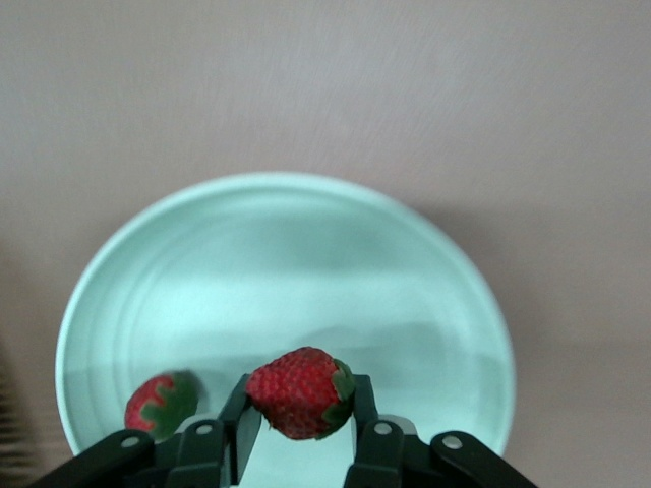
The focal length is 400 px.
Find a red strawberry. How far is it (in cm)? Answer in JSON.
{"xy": [303, 390], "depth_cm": 13.5}
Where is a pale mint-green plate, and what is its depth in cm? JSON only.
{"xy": [247, 268], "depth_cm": 17.8}
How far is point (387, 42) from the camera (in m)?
0.161
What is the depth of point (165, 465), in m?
0.106
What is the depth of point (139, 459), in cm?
10.4
